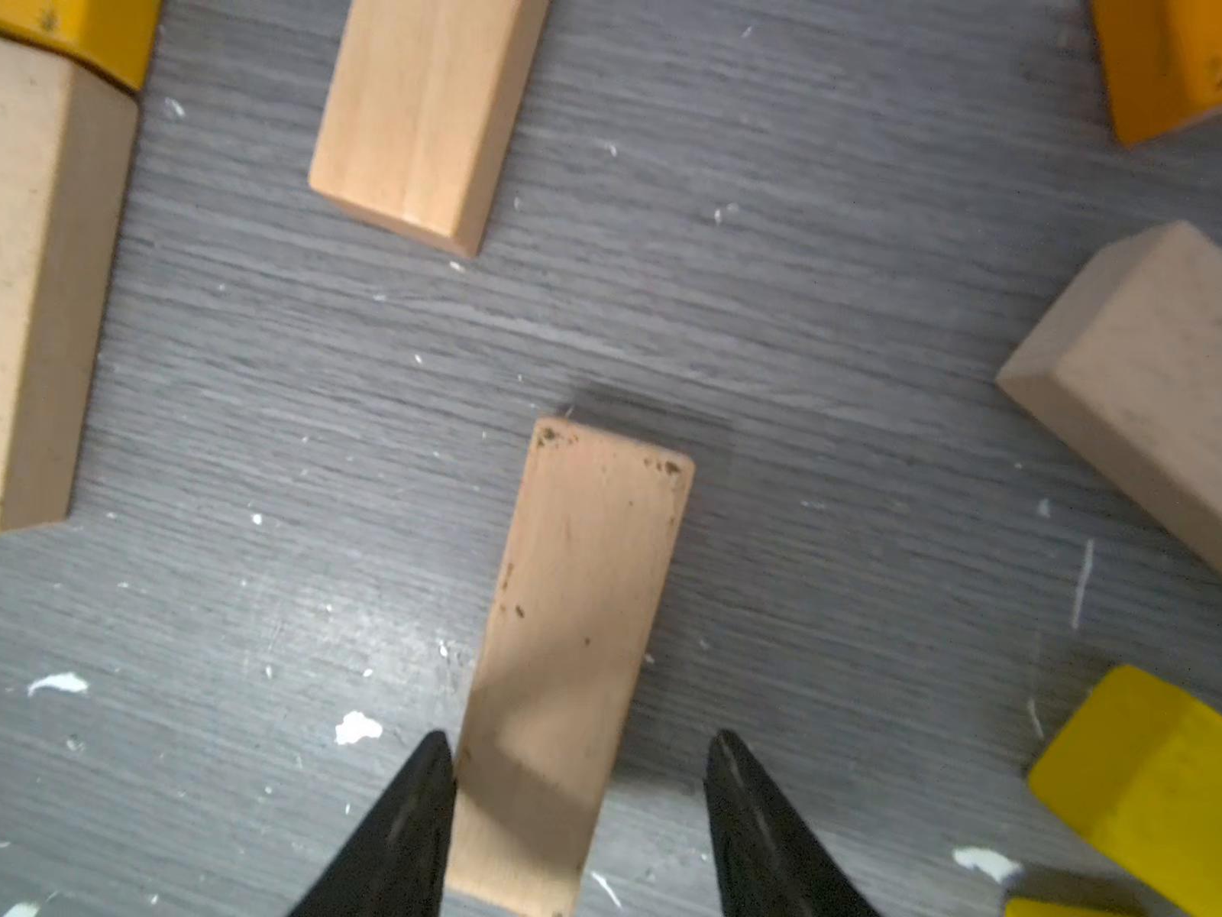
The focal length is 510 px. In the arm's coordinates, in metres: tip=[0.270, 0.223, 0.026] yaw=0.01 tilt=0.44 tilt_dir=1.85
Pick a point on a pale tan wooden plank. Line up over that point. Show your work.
Pale tan wooden plank: pixel (603, 491)
Spot straight below the gripper: (596, 754)
Gap right in the picture ≈ 0.002 m
Gap up in the picture ≈ 0.047 m
Picture right, in the arm's axes = (cos(yaw), sin(yaw)) = (cos(0.01), sin(0.01)) = (1.000, 0.010)
Picture up, in the arm's axes = (-sin(yaw), cos(yaw)) = (-0.010, 1.000)
Move = gap right * picture right + gap up * picture up = 0.002 * (1.000, 0.010) + 0.047 * (-0.010, 1.000) = (0.002, 0.047) m
New position = tip + move = (0.270, 0.223) + (0.002, 0.047) = (0.272, 0.270) m
Distance to move = sqrt(0.002^2 + 0.047^2) = 0.047 m
Lined up before moving (within 0.02 m)? 0.047 >= 0.02, so no
